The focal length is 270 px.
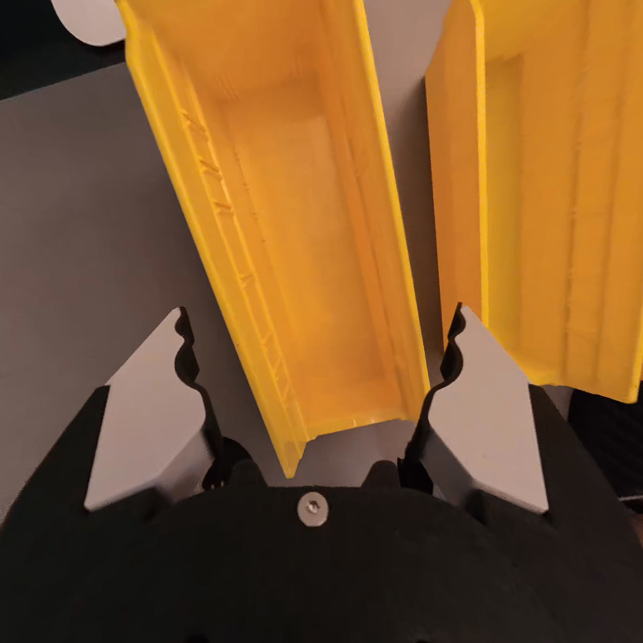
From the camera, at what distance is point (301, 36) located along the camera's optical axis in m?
0.170

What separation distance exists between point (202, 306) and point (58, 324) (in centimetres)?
15.9

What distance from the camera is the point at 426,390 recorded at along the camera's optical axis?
0.553 feet

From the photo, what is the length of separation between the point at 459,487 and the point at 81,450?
0.290ft

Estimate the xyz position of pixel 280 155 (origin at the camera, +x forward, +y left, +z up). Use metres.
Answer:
(0.225, 0.034, 0.139)

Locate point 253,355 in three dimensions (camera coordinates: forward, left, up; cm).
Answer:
(16.9, 4.3, -2.1)

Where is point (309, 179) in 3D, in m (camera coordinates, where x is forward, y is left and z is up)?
(0.230, 0.010, 0.122)

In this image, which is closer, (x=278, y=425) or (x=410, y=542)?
(x=410, y=542)

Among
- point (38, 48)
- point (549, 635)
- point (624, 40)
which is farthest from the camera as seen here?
point (38, 48)

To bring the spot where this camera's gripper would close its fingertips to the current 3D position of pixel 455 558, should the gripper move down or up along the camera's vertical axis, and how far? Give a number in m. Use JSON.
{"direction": "down", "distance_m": 0.053}

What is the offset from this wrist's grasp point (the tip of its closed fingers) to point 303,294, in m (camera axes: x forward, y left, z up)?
(0.105, 0.017, 0.011)

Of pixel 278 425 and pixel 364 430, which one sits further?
pixel 364 430

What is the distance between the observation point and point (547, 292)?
239mm

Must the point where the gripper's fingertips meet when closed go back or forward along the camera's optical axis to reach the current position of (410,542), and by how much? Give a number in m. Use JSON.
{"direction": "back", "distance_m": 0.107}

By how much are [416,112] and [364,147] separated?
125mm

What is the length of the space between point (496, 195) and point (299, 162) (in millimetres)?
181

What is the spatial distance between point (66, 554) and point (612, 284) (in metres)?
0.294

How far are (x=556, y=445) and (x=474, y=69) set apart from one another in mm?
184

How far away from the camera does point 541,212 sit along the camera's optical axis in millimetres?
229

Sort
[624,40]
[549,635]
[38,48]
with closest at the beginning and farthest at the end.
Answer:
[549,635], [624,40], [38,48]

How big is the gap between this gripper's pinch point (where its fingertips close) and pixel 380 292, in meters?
0.070

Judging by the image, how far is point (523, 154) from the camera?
235mm

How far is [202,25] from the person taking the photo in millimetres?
145

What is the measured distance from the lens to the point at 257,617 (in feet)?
0.127

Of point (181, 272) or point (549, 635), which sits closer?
point (549, 635)

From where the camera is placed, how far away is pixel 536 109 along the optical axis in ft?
0.709

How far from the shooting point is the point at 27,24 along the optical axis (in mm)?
218
